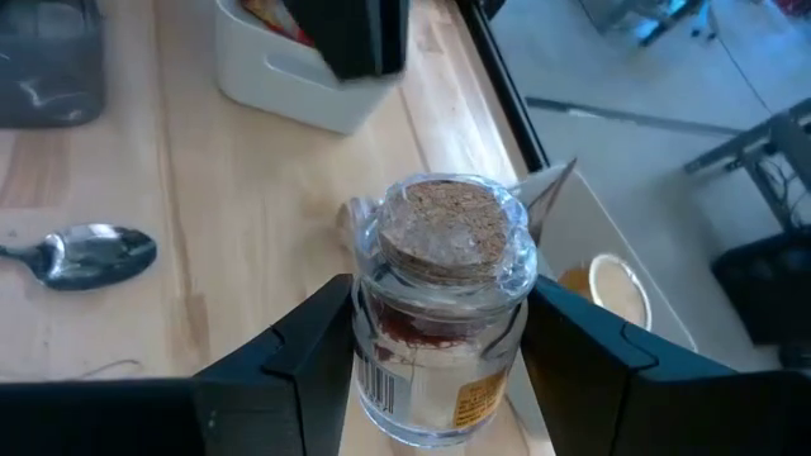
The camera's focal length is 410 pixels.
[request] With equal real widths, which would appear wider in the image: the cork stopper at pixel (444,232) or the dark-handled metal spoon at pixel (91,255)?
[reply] the cork stopper
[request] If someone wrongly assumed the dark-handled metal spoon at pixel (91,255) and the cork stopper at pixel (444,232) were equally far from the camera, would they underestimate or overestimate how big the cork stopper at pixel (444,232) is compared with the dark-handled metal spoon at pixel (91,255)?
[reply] overestimate
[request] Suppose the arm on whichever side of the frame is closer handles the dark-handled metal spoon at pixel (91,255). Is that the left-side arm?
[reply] yes
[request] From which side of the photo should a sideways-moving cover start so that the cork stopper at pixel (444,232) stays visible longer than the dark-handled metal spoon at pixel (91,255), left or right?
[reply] left
